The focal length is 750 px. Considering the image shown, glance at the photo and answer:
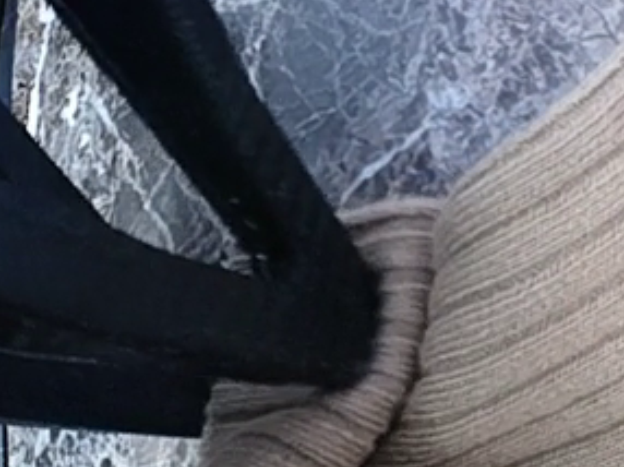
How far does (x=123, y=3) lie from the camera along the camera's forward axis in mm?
75

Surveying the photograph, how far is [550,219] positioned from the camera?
96 millimetres

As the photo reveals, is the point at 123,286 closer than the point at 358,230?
Yes

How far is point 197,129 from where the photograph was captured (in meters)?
0.081

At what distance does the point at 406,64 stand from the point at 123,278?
2.97 inches

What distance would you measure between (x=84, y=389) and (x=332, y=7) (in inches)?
3.30

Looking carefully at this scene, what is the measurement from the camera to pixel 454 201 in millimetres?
107

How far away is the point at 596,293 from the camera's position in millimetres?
88

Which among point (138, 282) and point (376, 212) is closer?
point (138, 282)

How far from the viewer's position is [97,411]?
0.331 ft

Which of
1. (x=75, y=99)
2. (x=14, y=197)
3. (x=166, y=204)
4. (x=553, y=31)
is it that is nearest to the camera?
(x=14, y=197)

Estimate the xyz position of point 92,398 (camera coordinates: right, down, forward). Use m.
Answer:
(-0.030, 0.024, 0.101)

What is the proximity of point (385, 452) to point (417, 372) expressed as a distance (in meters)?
0.012

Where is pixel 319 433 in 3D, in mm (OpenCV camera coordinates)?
(1, 27, 98)

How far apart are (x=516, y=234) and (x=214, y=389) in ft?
0.163

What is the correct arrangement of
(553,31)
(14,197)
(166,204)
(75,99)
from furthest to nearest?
(75,99)
(166,204)
(553,31)
(14,197)

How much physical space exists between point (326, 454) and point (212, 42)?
55 mm

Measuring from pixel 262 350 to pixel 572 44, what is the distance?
0.212ft

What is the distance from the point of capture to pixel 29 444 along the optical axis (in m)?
0.158

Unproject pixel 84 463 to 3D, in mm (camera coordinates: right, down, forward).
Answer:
(-46, 48, 144)

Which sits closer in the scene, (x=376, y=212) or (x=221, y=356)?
(x=221, y=356)

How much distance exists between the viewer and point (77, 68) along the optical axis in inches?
7.81

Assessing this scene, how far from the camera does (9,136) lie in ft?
0.356
